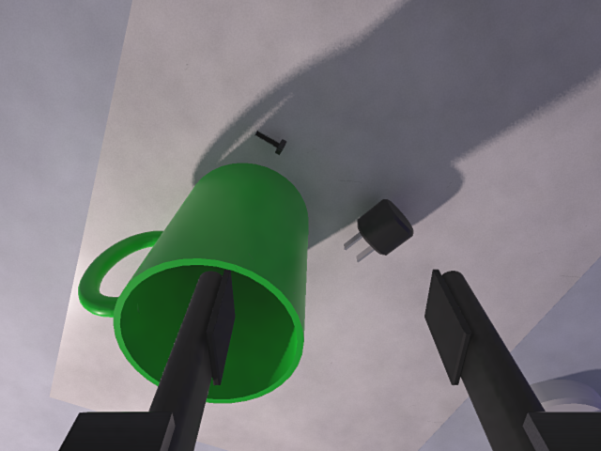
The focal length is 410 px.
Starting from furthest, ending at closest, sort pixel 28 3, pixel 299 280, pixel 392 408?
pixel 392 408 → pixel 28 3 → pixel 299 280

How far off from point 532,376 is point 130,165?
0.351 meters

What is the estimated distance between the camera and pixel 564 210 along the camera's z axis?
0.877ft

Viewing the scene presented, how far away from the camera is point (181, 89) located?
240 mm

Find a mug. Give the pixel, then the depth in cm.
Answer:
(228, 234), 17.9 cm

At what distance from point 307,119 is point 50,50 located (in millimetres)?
152

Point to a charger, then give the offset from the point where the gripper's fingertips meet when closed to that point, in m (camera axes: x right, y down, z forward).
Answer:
[381, 229], offset (0.040, -0.020, 0.116)

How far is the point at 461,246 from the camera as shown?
282 mm

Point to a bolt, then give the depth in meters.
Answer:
[272, 142], 0.246 meters

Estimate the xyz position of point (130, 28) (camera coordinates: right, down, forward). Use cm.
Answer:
(-9.3, -10.8, 22.6)

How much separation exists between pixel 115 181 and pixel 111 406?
226 mm

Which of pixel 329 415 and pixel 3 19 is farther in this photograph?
pixel 329 415

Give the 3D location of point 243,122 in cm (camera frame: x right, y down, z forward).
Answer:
(-3.4, -6.2, 24.8)

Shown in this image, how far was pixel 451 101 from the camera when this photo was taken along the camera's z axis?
238mm

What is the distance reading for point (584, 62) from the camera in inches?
8.87

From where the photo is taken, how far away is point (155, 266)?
16.3cm

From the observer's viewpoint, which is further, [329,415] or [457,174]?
[329,415]

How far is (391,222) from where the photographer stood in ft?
0.811

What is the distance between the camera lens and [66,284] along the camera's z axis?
1.022 ft

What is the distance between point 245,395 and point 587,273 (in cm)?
25.3
